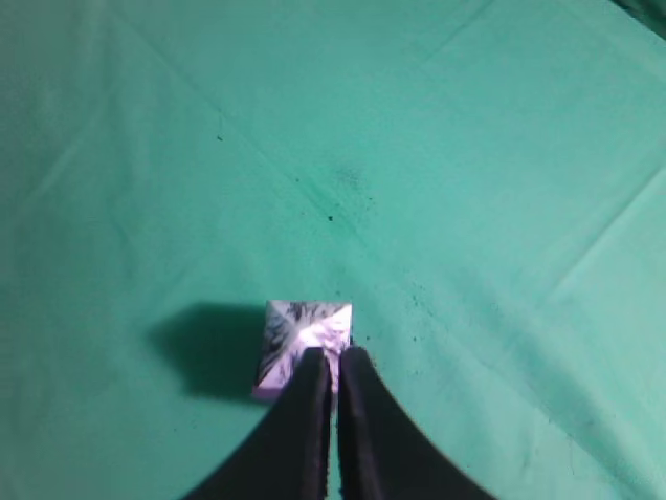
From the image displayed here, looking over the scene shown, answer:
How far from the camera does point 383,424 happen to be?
83 mm

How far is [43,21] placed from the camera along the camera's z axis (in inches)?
20.90

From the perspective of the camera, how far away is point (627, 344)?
0.414 metres

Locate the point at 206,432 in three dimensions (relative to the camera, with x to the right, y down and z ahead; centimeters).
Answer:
(-9.6, 13.9, 40.2)

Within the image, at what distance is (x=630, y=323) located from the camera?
41.9cm

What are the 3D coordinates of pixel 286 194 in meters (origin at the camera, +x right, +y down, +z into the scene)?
(-0.042, -0.050, 0.460)

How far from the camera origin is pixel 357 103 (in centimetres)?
48.6

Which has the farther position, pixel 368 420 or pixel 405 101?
pixel 405 101

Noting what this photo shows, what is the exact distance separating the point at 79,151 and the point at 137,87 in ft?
0.274

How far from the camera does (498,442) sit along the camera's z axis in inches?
15.44

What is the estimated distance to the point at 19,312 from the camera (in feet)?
1.426

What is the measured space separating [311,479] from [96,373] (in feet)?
1.319

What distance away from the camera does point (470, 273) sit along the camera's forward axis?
16.98 inches

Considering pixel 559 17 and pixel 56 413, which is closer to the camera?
pixel 56 413

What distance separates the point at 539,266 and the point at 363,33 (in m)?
0.283

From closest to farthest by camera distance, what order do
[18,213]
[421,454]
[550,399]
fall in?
[421,454], [550,399], [18,213]

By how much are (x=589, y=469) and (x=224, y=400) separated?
27.8cm

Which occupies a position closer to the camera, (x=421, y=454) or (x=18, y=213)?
(x=421, y=454)

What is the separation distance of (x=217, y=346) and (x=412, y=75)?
0.308 m

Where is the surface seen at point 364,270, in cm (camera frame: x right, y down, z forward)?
(2.7, 1.8, 43.5)

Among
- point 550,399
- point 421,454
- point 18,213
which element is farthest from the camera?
point 18,213

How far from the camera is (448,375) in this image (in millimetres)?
407

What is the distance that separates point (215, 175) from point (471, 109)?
0.247m
